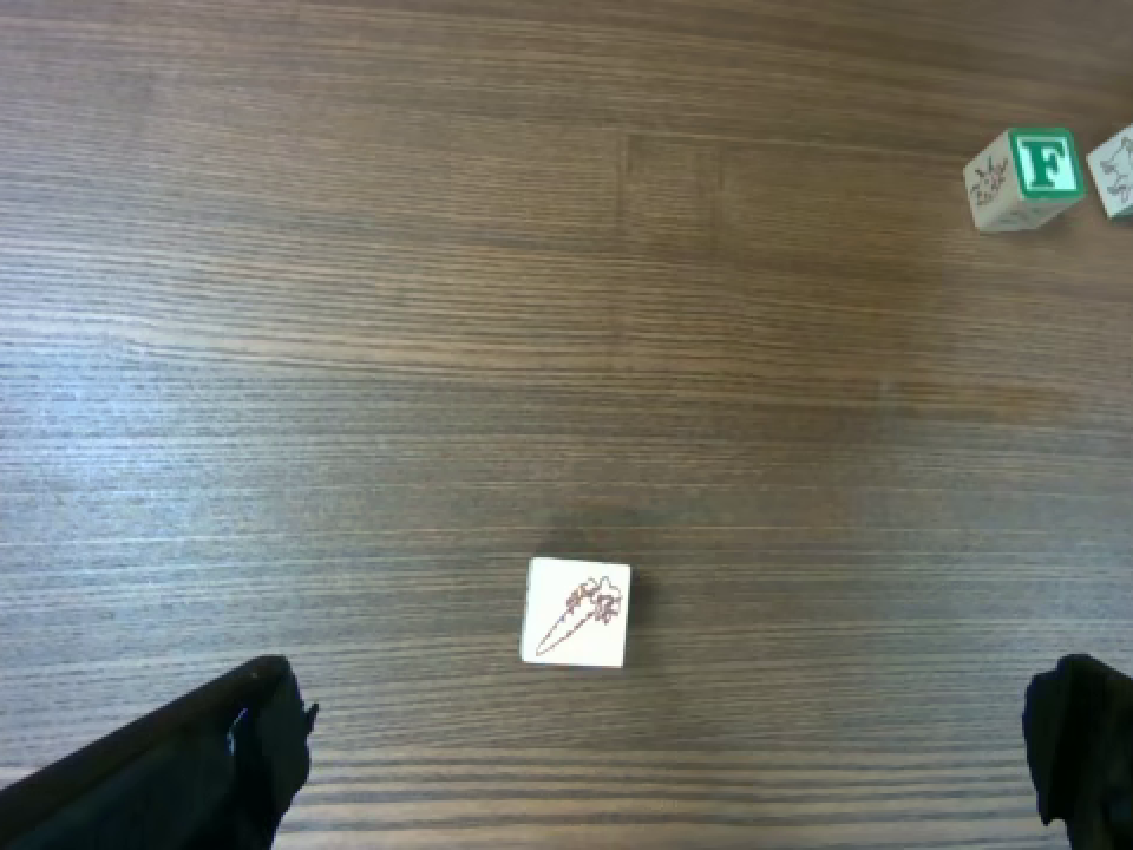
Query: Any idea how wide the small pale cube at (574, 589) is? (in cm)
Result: Roughly 2.9 centimeters.
